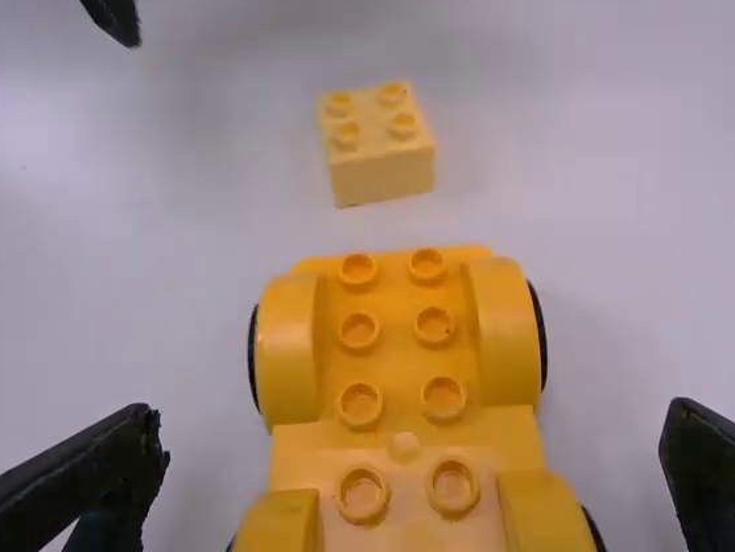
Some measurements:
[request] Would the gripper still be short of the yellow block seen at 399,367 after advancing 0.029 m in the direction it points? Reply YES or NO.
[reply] NO
